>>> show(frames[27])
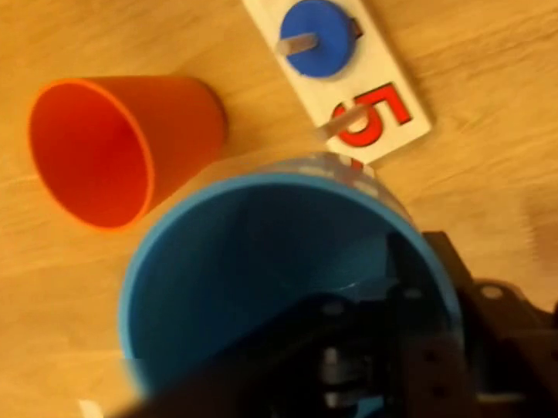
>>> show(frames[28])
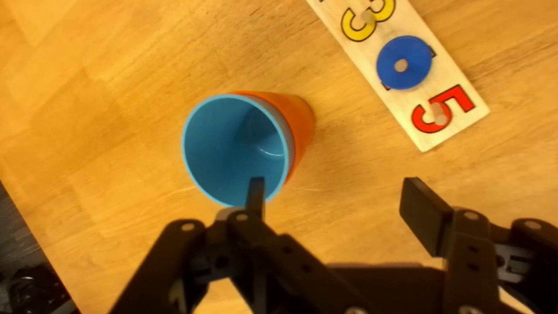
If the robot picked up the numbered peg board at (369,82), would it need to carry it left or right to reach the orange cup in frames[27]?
left
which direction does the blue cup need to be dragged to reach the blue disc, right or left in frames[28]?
right
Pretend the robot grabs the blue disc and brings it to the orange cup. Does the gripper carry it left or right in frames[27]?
left
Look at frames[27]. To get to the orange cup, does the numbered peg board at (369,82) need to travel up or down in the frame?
down
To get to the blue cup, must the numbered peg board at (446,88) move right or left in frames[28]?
left
